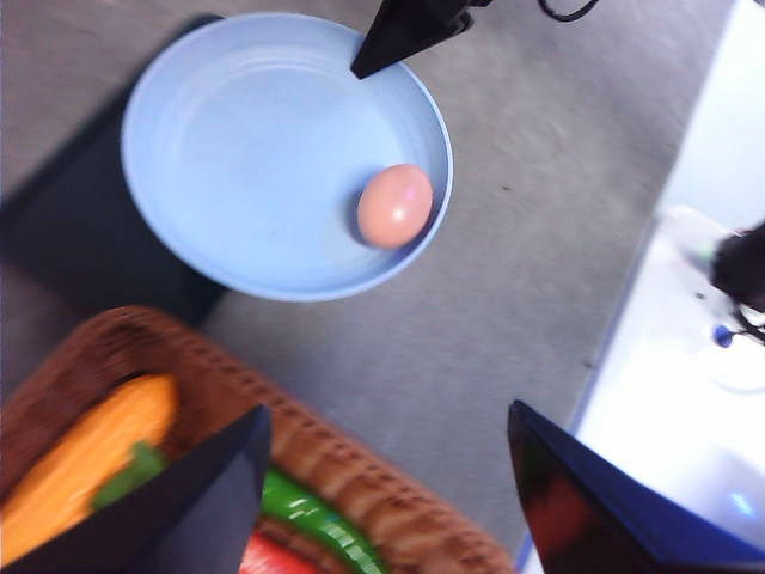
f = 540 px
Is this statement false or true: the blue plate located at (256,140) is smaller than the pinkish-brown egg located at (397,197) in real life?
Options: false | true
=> false
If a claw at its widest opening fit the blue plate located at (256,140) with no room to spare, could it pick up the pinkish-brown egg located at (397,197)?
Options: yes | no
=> yes
